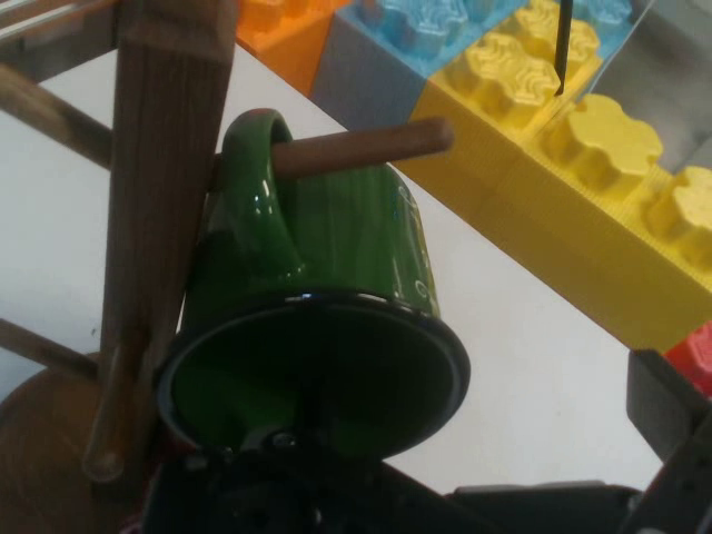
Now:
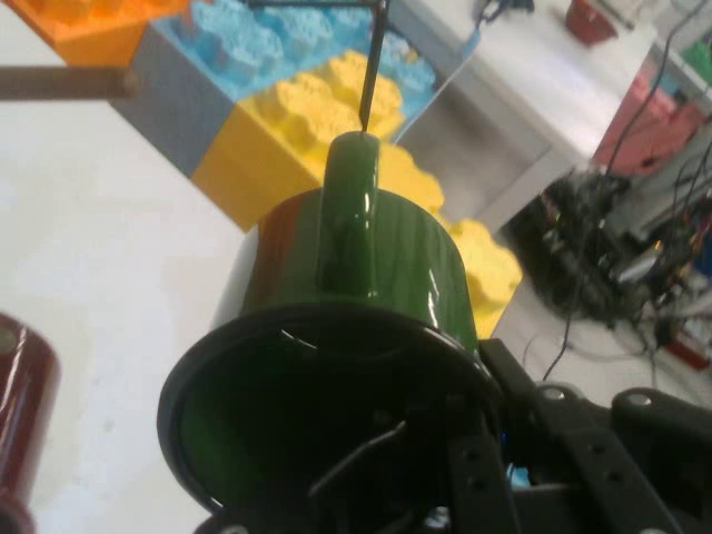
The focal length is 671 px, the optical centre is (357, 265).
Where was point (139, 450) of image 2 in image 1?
hidden
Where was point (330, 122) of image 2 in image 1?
[526, 82]
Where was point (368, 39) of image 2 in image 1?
out of view
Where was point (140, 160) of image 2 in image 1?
hidden
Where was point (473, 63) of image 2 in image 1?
out of view
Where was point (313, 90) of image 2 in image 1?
[503, 50]
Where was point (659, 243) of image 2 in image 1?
out of view
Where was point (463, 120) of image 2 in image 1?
[654, 45]
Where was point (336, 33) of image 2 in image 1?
out of view
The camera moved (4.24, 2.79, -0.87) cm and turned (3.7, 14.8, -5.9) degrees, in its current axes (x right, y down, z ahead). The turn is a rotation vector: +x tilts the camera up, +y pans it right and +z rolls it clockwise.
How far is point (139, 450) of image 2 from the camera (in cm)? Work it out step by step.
In image 1: hidden, so can't triangulate
Depth by eye: about 43.7 cm
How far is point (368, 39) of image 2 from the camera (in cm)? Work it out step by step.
In image 1: out of view, so can't triangulate
Depth by eye: about 116.4 cm
